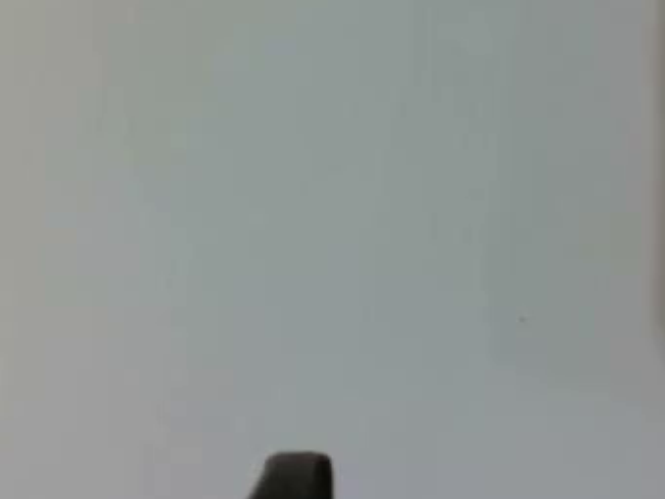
Which is farther away in this picture, the spot at (532,28) or the spot at (389,325)? Tell me briefly.
Answer:
The spot at (532,28).
The spot at (532,28) to the spot at (248,366), how far? Tell me briefly.
Answer:
Somewhere around 22.3cm.
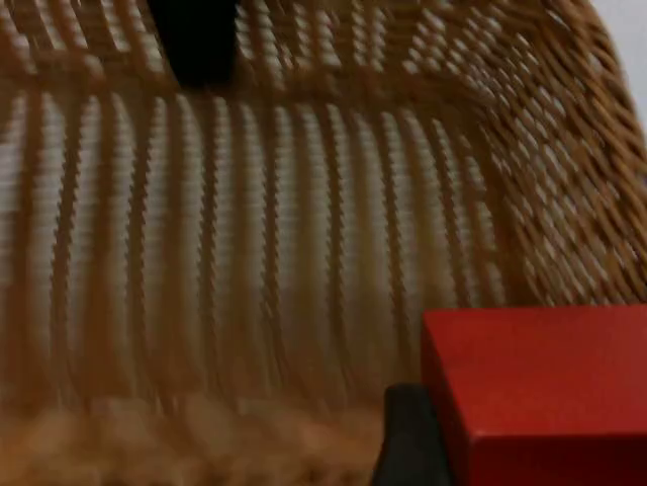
Which is farther away in this picture, the spot at (392,455) or the spot at (356,43)? Tell me briefly.
Answer:
The spot at (356,43).
The spot at (144,120) to the spot at (392,455), how far? Tell me briefly.
Answer:
Somewhere around 19.8cm.
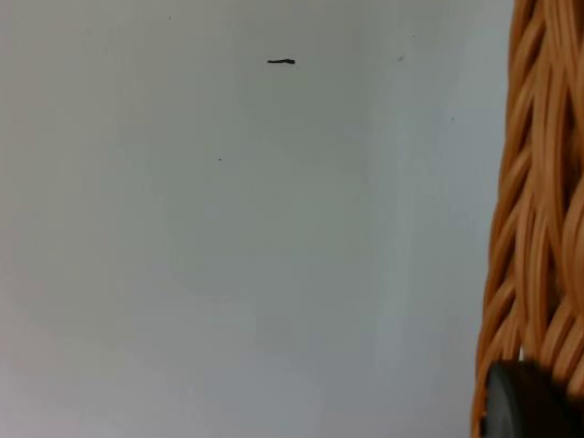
Which is farther away in this picture, the spot at (133,108) or the spot at (411,184)? Tell me briefly.
Answer:
The spot at (411,184).
The spot at (25,133) to the spot at (32,238), how far? Tell me briefly.
Answer:
Somewhere around 4.7cm.
